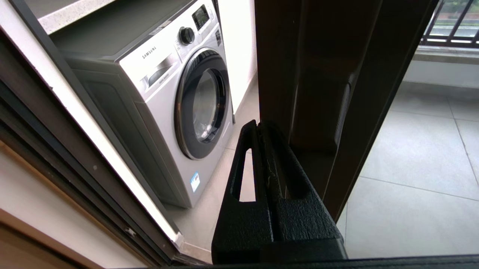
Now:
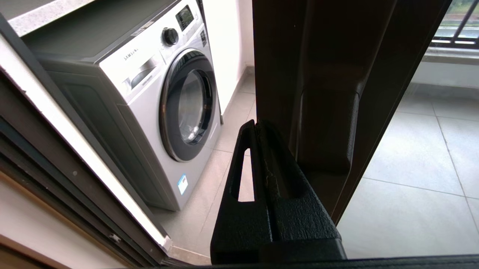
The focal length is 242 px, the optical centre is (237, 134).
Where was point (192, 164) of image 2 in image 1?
[204, 163]
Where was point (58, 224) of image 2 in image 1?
[78, 217]
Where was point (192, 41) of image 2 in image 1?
[207, 40]
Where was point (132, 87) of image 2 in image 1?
[149, 85]
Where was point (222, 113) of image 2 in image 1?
[234, 112]
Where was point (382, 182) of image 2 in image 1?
[396, 184]
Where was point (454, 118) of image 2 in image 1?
[473, 121]
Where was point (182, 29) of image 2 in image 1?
[198, 28]
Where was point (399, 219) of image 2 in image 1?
[414, 222]
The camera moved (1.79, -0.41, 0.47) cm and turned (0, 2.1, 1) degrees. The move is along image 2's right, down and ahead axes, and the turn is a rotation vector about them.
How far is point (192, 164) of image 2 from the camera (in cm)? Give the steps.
Same point in image 1: (204, 163)
Lens distortion: small
Corrected for the turn = (204, 163) rotated by (0, -2.1, -1) degrees = (195, 164)
Parallax in x = 195 - 192 = 3 px, too small to triangulate
Depth ≈ 117.8 cm
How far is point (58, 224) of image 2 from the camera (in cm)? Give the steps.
Same point in image 1: (78, 217)
Lens distortion: small
Corrected for the turn = (78, 217) rotated by (0, -2.1, -1) degrees = (67, 222)
Parallax in x = 67 - 58 = 9 px, too small to triangulate
Depth ≈ 62.0 cm
